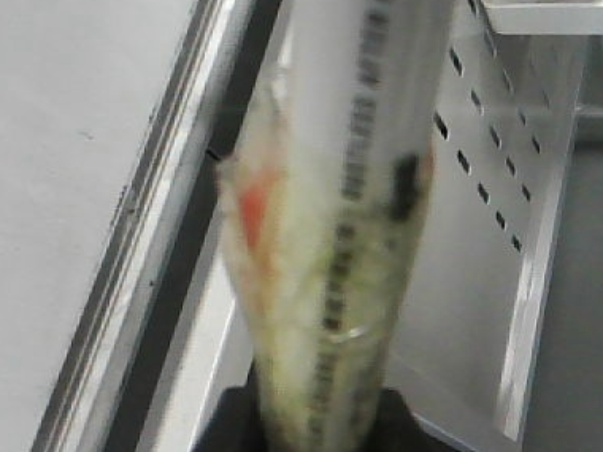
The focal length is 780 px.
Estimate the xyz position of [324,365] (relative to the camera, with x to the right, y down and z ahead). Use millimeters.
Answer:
(3, 16, 88)

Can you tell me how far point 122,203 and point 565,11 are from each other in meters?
0.315

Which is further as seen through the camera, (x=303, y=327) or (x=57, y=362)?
(x=57, y=362)

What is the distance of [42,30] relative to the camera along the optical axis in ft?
0.579

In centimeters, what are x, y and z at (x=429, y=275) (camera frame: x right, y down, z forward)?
(6.8, 2.6, 41.5)

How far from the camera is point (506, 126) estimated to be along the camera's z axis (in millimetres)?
513

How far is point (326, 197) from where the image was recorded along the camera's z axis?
0.076 m

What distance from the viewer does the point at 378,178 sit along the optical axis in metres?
0.075

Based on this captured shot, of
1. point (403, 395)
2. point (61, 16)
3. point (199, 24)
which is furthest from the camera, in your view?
point (403, 395)

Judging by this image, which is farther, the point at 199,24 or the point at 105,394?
the point at 199,24

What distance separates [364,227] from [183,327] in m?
0.168

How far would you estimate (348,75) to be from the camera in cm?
6.9

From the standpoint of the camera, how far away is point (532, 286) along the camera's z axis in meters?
0.578

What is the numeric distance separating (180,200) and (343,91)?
15.4 cm

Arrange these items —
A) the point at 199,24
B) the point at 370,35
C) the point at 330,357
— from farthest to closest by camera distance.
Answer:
the point at 199,24 > the point at 330,357 > the point at 370,35

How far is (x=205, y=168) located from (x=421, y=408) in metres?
0.210

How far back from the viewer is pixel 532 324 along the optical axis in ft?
1.849

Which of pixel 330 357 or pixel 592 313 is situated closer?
pixel 330 357

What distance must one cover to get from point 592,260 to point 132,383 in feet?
2.812

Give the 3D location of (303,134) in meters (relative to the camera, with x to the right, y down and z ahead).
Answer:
(0.000, -0.009, 0.074)

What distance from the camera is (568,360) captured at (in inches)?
36.34

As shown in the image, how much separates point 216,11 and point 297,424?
0.525 feet

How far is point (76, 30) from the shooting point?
0.185 m
